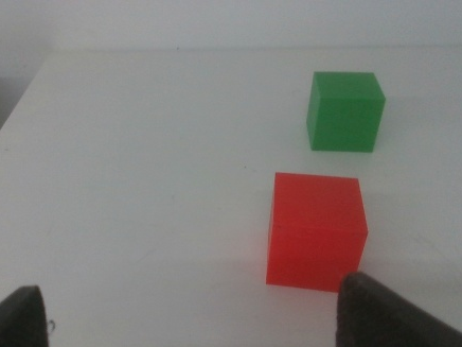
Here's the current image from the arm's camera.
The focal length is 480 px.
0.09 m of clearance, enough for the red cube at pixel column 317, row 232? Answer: yes
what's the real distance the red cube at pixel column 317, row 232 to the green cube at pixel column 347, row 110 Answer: About 0.165 m, straight-line.
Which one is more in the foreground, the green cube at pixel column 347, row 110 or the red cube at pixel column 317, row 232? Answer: The red cube is the nearer one.
